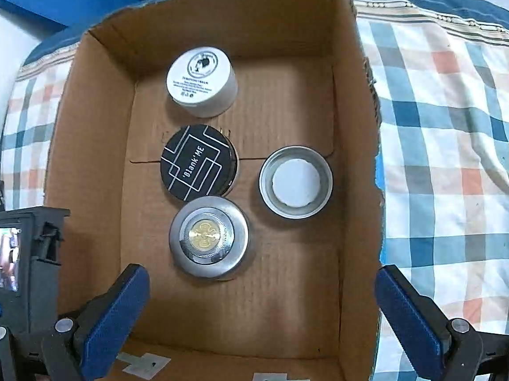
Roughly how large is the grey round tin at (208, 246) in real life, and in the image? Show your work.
Physical size ≈ 6.6 cm
Endpoints: (204, 277), (215, 196)
Apparent size = √((215 - 204)² + (277 - 196)²) = 82 px
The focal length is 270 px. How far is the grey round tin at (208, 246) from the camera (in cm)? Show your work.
Depth = focal length × physical size / apparent size = 270 × 6.6 / 82 = 21.7 cm
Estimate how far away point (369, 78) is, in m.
0.148
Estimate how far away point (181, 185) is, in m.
0.247
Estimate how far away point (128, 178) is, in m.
0.285
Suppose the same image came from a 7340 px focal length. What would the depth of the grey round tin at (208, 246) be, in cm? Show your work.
Depth = focal length × physical size / apparent size = 7340 × 6.6 / 82 = 590.8 cm
